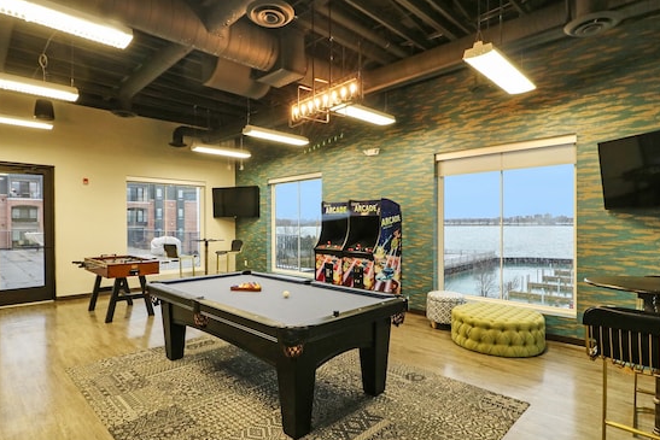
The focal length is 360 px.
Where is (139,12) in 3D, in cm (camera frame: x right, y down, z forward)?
(-166, -180, 310)

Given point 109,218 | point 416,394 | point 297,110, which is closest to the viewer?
point 416,394

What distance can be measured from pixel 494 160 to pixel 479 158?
21 centimetres

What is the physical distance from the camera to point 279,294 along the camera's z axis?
3545 millimetres

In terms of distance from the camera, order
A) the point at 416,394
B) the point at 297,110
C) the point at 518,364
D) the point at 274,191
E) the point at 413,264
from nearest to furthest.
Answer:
the point at 416,394
the point at 518,364
the point at 297,110
the point at 413,264
the point at 274,191

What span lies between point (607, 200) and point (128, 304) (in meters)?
6.80

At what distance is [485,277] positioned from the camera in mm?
5354

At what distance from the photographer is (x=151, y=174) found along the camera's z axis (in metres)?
7.92

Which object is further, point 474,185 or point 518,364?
point 474,185

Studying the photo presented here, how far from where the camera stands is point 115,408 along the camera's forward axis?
2.73 m

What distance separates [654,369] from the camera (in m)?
1.93

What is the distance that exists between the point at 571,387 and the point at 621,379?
0.60 metres

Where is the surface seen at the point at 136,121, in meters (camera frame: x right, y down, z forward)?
(-4.22, -2.15, 7.71)

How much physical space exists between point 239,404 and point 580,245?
4.11 m

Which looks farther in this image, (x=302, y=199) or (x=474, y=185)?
(x=302, y=199)

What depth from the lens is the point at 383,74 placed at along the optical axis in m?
4.92

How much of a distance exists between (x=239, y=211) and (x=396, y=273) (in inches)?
189

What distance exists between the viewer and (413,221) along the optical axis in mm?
5765

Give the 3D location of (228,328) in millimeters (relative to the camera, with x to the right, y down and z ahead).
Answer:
(-829, 887, 2868)

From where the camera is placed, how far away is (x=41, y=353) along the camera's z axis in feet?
12.6

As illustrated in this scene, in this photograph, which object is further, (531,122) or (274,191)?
(274,191)

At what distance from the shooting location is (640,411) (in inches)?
96.9

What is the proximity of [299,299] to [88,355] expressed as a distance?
2569 mm
